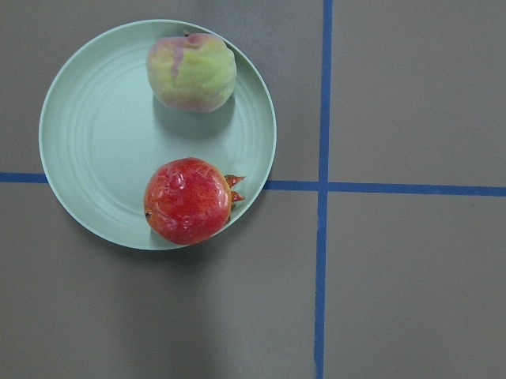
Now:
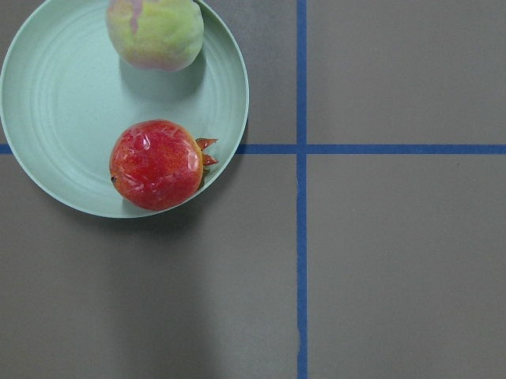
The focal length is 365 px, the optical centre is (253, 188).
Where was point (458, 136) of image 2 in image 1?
[472, 179]
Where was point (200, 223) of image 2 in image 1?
[223, 255]
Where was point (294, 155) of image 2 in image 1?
[316, 192]
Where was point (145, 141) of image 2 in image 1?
[180, 181]
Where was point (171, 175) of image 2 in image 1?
[204, 213]
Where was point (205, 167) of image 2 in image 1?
[232, 203]
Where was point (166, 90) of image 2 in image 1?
[196, 127]
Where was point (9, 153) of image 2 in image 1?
[44, 182]
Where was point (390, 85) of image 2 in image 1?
[409, 128]
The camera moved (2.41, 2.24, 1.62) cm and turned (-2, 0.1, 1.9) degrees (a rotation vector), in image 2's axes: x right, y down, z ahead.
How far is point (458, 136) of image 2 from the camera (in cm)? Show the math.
Match in image 1: (472, 179)
Lens distortion: small
Corrected for the turn = (472, 179) rotated by (2, -0.1, -1.9) degrees = (471, 159)
Disparity in y = 159 - 136 = 23 px
Pixels from centre = 159 - 188 = -29 px
Depth = (focal length * move down - pixels from centre * move ahead) / disparity = (365 * 2.24 - (-29) * 1.62) / 23 = (817.6 - (-46.98)) / 23 = 864.58 / 23 = 37.6 cm
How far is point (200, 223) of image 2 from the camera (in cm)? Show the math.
Match in image 1: (223, 255)
Lens distortion: small
Corrected for the turn = (223, 255) rotated by (2, -0.1, -1.9) degrees = (225, 243)
Disparity in x = 225 - 200 = 25 px
Pixels from centre = 225 - 253 = -28 px
Depth = (focal length * move right - pixels from centre * move ahead) / disparity = (365 * 2.41 - (-28) * 1.62) / 25 = (879.65 - (-45.36)) / 25 = 925.01 / 25 = 37.0 cm
